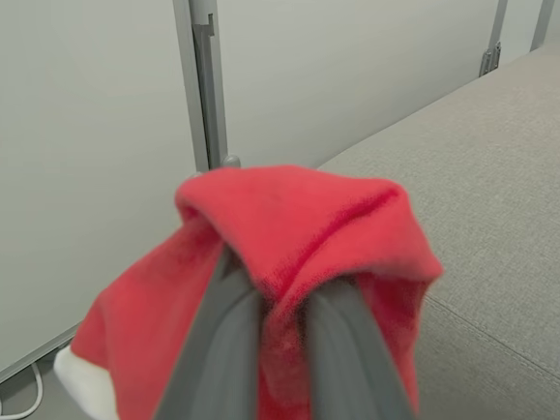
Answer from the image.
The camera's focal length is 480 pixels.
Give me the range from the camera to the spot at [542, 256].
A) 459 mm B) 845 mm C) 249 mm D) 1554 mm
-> A) 459 mm
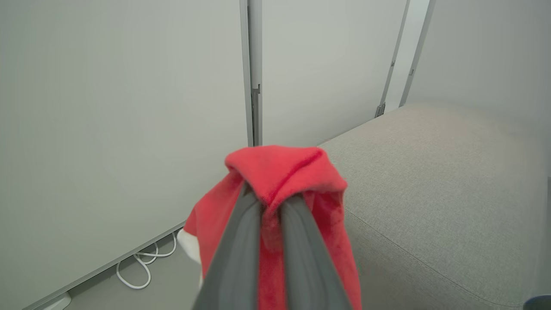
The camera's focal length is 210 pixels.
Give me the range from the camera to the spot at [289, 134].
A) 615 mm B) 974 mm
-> B) 974 mm
